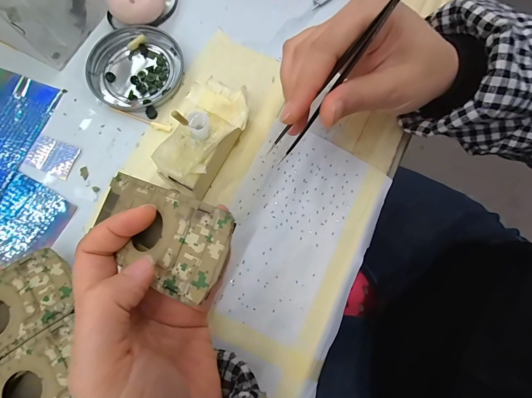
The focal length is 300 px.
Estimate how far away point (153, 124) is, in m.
0.244
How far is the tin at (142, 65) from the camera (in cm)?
25.4
